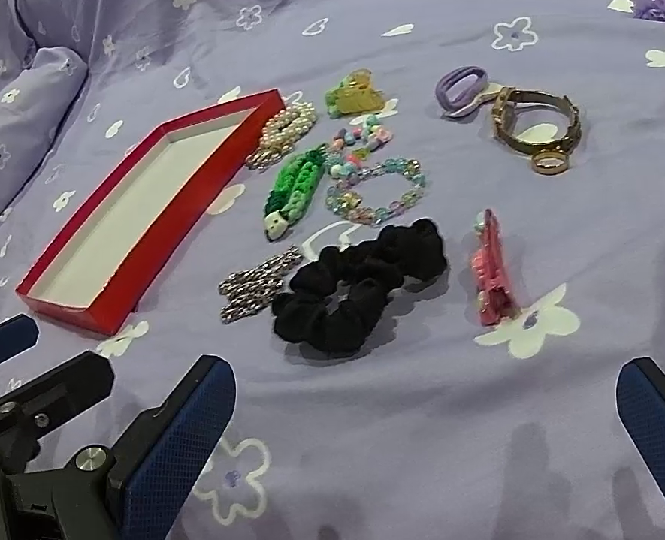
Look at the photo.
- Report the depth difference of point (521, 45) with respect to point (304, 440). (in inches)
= 6.5
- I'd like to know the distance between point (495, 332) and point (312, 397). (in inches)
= 3.1
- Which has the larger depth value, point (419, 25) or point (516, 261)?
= point (419, 25)
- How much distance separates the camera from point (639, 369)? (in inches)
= 3.5
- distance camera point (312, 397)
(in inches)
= 7.4
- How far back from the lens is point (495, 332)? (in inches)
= 7.0
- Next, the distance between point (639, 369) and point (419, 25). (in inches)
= 18.0
